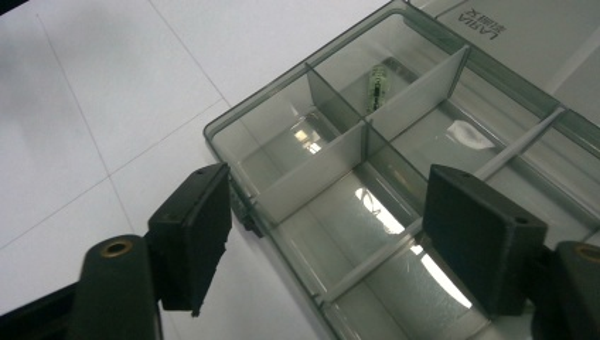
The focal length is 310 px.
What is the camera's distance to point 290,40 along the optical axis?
224 millimetres

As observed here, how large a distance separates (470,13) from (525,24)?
33 mm

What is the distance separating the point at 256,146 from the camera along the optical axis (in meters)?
0.190

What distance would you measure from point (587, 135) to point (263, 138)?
0.499ft

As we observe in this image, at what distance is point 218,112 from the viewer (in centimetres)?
20.9

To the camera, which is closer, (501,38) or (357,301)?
(357,301)

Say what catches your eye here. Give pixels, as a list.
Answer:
- compartment box (396, 142)

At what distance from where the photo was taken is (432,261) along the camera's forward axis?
0.482 ft

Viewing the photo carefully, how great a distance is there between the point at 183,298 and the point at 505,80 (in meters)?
0.156

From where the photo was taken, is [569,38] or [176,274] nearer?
[176,274]

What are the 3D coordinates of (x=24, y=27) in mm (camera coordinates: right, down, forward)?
(-260, -135, 290)

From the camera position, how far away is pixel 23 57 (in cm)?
27.2

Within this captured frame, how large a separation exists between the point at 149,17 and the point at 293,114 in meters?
0.177

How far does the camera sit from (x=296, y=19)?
0.761 ft

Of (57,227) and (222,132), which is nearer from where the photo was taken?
(222,132)

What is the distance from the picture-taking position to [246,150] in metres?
0.190

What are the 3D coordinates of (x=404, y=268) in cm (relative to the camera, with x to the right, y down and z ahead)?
(5.1, 4.7, 14.8)

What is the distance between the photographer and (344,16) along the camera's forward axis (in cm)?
22.4
